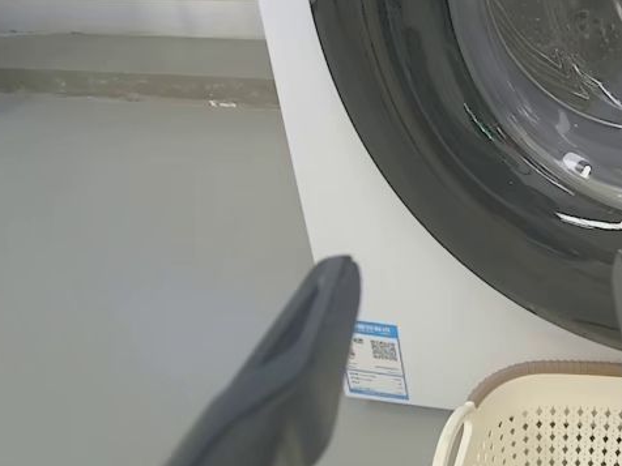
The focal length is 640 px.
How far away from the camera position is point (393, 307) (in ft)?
1.90

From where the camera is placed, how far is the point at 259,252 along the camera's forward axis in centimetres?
92.8

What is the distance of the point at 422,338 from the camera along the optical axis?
591 millimetres

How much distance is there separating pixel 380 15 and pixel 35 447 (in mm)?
579

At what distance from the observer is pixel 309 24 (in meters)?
0.45

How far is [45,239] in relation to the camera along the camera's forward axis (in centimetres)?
106.8

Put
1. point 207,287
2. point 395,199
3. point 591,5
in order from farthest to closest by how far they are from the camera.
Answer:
point 207,287 → point 395,199 → point 591,5

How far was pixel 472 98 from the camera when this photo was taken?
1.396 feet

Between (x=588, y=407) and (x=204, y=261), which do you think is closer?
(x=588, y=407)

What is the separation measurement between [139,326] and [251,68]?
0.56 m

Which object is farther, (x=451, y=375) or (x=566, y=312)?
(x=451, y=375)

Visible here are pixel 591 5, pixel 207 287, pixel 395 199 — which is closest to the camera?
pixel 591 5

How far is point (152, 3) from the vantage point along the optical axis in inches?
54.20

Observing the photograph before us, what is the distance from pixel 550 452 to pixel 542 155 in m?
0.28

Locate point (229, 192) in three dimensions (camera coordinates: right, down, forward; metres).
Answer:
(-0.121, -0.064, 1.071)

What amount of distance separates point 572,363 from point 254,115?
2.954 ft

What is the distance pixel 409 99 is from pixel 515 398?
271mm

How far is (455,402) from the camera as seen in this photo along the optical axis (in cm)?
62.8

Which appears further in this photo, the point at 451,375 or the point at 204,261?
the point at 204,261

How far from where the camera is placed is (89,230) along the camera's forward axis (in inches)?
41.62

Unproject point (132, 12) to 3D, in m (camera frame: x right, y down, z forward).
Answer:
(-0.354, -0.449, 1.395)

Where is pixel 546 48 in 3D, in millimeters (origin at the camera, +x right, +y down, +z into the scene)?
(159, -127, 411)

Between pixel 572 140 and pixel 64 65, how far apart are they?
1.19 metres
